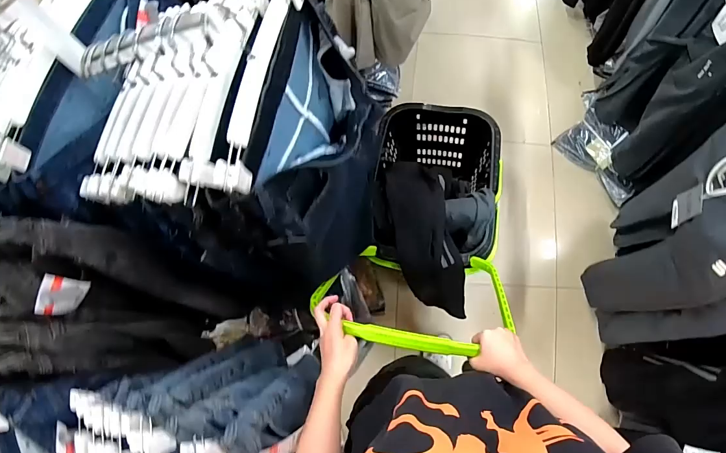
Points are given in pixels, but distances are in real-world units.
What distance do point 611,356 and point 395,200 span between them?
897 millimetres

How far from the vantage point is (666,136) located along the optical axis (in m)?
1.002

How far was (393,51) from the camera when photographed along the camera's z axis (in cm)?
102.7

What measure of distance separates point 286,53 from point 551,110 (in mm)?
1419

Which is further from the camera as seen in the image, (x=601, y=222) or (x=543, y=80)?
(x=543, y=80)

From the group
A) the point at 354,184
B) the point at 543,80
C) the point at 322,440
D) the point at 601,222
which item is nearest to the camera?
the point at 322,440

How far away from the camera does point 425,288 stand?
1034 millimetres

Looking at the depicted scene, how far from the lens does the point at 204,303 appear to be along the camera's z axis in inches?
25.98

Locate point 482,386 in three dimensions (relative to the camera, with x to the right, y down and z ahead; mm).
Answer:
(152, 209, 472)

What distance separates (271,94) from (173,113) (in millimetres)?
123

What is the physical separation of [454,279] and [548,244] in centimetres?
60.0

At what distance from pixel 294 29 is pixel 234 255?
0.318 meters

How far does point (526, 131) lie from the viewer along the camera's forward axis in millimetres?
1529

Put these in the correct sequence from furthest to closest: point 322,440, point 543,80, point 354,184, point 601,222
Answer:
point 543,80, point 601,222, point 354,184, point 322,440

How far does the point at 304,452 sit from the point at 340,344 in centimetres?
17.2

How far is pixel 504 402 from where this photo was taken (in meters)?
0.435

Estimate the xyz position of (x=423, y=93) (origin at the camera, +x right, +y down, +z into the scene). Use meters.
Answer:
(0.238, -0.582, 1.649)

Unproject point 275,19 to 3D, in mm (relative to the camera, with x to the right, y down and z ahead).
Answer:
(-120, -257, 441)

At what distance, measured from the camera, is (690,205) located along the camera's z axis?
2.028 ft

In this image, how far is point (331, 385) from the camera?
0.524 metres

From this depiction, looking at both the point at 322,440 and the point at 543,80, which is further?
the point at 543,80

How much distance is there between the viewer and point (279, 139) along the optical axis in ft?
1.675
